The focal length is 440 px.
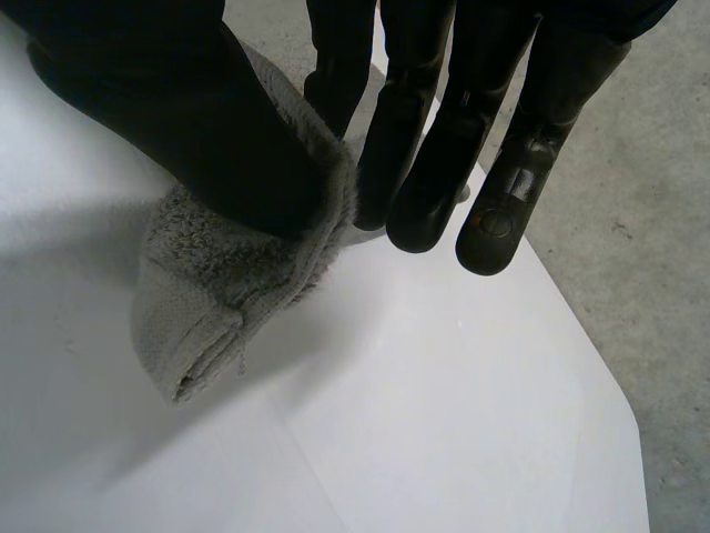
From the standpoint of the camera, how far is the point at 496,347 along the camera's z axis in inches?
13.16

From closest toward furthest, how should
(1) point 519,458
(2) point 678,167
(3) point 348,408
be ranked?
(3) point 348,408 < (1) point 519,458 < (2) point 678,167

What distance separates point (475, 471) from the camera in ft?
0.78

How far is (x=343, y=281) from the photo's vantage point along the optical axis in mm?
230

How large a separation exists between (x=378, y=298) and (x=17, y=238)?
0.17 m

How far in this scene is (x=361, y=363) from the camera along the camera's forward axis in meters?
0.21

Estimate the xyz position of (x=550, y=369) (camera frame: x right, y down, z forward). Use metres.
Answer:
(0.187, 0.100, 0.408)

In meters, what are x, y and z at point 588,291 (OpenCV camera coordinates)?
(0.329, 0.040, 0.602)

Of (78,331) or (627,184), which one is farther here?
(627,184)

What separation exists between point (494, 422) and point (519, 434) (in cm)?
3.3

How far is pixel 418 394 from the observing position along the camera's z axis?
0.758 ft

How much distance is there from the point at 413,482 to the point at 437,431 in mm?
38

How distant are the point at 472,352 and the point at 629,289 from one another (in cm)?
40.0

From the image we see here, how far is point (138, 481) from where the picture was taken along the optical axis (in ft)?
0.39

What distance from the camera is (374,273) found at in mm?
255

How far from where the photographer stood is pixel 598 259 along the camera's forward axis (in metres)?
0.59

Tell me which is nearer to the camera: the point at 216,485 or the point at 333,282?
the point at 216,485

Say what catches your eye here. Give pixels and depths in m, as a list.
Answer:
- concrete floor (655, 257): 0.554 m
